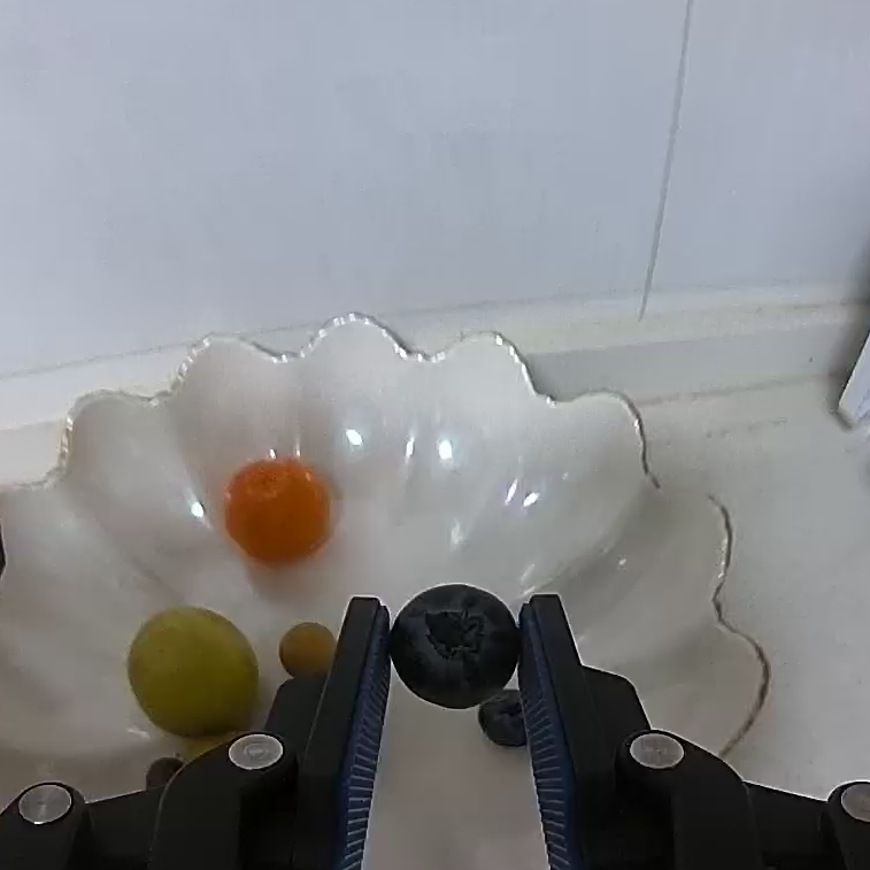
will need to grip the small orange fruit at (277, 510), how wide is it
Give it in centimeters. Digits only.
4.8
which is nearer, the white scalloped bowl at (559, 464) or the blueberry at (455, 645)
blueberry
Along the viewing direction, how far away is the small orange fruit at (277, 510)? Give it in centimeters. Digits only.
28.4
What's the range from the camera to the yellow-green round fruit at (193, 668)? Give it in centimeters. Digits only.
21.9
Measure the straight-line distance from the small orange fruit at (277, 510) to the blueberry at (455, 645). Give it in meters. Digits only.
0.183
